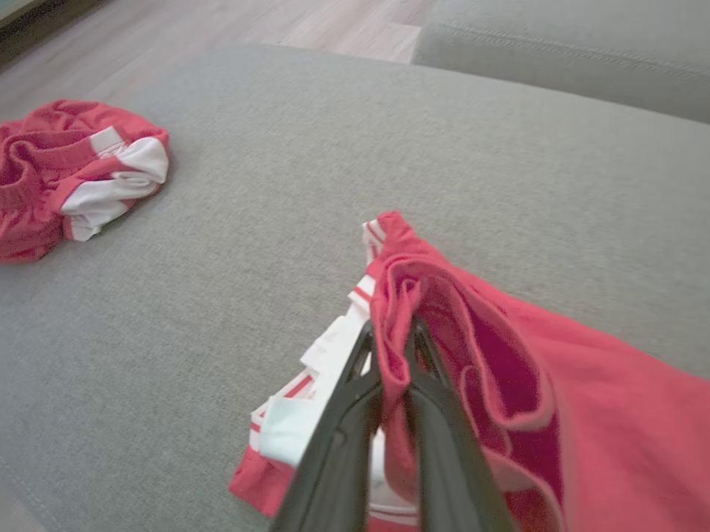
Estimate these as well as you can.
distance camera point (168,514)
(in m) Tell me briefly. From the lens, point (168,514) is about 0.205 metres away.
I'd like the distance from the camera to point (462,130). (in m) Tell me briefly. The distance between the lens and point (462,130) is 0.303 metres.
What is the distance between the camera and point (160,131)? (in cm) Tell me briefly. The distance between the lens and point (160,131) is 34.2 centimetres.
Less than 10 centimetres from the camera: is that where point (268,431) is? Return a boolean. false
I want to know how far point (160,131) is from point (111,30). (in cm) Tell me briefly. A straight line from point (160,131) to point (111,30) would be 168.9 centimetres long.
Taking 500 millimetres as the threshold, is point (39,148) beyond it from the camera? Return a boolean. false
